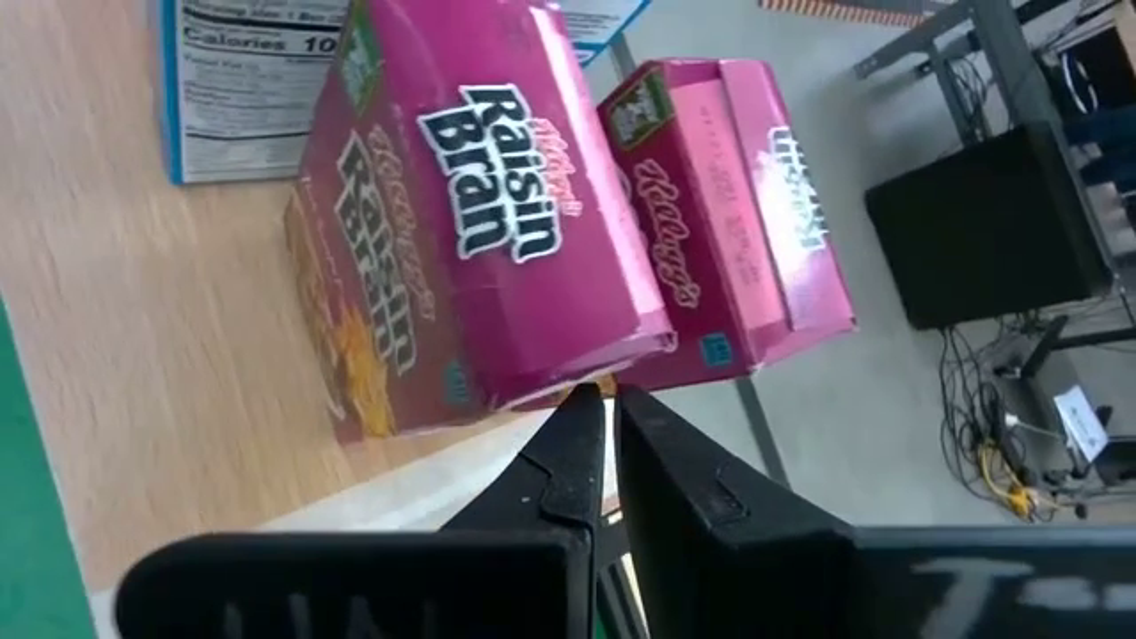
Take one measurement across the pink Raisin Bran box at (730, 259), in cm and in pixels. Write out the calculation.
True span ≈ 6.9 cm
Opposite edges: (717, 60), (738, 374)
Span in the image = sqrt((738 - 717)^2 + (374 - 60)^2) = 315 px
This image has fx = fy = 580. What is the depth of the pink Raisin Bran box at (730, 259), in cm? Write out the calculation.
Depth = focal length * true span / span in the image = 580 * 6.9 / 315 = 12.7 cm
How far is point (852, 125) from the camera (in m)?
2.287
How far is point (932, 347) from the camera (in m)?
2.213
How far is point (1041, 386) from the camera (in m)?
2.238
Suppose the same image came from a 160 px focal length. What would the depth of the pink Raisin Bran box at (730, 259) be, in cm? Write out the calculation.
Depth = focal length * true span / span in the image = 160 * 6.9 / 315 = 3.5 cm
